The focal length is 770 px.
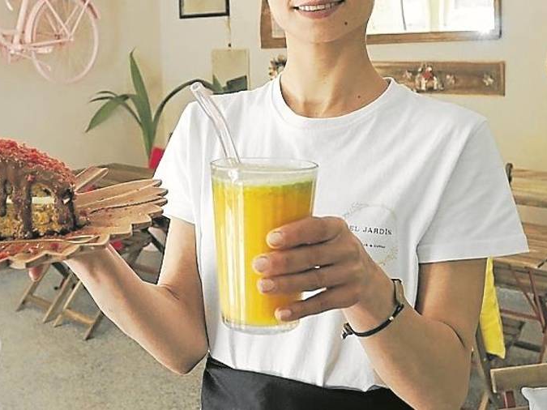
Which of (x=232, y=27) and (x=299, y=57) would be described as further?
(x=232, y=27)

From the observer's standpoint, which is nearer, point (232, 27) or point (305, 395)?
point (305, 395)

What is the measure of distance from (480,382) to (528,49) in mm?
1688

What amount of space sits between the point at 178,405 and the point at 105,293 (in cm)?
214

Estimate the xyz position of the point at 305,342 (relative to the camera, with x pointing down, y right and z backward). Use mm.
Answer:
(189, 44, -1059)

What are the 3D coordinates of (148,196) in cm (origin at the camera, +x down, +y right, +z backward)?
(-1, -17, -105)

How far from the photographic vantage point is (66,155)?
16.5 ft

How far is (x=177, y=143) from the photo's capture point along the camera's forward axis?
118cm

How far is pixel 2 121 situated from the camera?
4603 mm

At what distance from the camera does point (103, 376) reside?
10.8ft

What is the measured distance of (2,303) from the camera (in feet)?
13.6

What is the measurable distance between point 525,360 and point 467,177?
100 inches

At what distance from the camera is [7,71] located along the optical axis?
460cm

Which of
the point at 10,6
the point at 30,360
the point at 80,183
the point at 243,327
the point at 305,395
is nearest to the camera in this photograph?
the point at 243,327

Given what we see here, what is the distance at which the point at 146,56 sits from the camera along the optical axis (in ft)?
17.9

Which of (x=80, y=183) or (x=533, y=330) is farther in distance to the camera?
(x=533, y=330)

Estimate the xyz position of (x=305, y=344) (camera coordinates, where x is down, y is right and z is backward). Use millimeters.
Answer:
(192, 44, -1059)

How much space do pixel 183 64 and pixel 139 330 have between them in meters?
4.53

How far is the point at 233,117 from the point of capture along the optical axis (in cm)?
117

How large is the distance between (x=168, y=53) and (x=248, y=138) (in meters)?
4.54

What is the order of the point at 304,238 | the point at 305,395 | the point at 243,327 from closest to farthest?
the point at 304,238 < the point at 243,327 < the point at 305,395

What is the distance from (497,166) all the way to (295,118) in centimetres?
29

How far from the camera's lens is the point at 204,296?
1.15 meters
